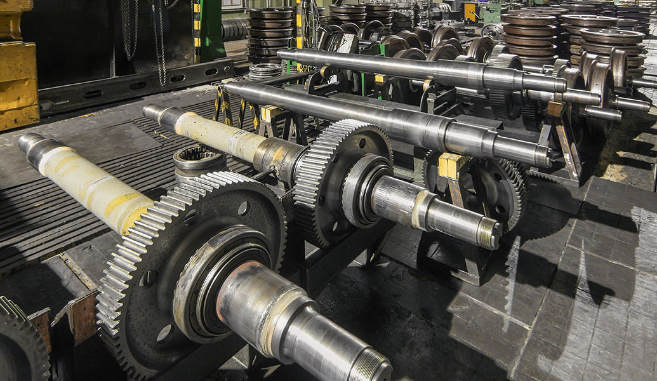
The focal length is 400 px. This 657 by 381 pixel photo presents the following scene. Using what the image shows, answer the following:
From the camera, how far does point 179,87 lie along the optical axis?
664 cm

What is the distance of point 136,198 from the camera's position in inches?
68.8

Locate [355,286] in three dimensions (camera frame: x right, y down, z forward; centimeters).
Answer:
(19, 66, 274)

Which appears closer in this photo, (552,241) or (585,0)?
(552,241)

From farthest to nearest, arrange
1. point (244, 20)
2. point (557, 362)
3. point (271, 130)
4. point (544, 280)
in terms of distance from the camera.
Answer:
point (244, 20)
point (271, 130)
point (544, 280)
point (557, 362)

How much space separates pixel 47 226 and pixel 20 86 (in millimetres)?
2491

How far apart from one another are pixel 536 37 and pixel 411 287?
15.5ft

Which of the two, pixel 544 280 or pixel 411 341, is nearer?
pixel 411 341

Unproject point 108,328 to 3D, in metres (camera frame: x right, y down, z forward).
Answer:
(-0.63, 0.40, 1.16)

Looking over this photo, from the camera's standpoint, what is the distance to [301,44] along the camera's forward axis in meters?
6.86

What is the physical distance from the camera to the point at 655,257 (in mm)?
2998

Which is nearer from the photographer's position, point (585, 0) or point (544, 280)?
point (544, 280)

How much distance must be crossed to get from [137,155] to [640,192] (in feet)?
16.8

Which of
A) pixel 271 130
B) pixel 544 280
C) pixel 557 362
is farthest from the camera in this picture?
pixel 271 130

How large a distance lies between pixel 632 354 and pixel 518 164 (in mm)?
1424

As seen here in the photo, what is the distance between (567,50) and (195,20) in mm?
6402

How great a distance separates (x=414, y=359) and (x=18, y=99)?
513 centimetres

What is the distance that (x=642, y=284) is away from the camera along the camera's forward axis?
2.72m

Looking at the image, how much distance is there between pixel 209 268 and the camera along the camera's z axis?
1261 millimetres

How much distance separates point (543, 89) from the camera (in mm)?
2990

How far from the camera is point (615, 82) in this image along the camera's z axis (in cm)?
477

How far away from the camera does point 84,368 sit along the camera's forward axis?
1229 millimetres

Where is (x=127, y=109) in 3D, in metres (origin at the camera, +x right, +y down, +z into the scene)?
(-2.75, -1.11, 5.50)
